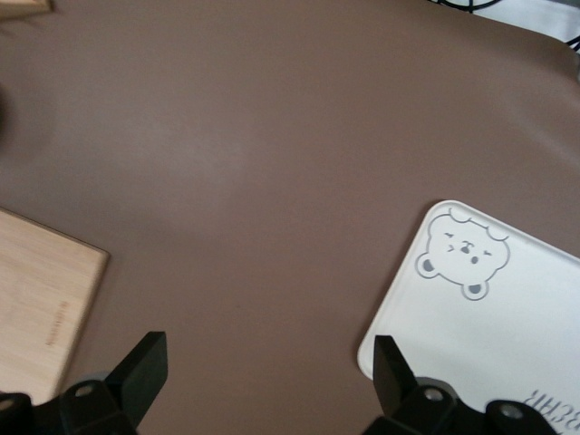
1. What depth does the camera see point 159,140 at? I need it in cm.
Maybe 49.7 cm.
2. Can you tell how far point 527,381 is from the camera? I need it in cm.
Approximately 46.8 cm.
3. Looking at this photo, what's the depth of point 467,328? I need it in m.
Somewhere near 0.473 m.
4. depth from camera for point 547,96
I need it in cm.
That's 47.1 cm.
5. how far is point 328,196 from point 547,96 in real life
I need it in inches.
That's roughly 12.8 in.
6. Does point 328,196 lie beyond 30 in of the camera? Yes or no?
no
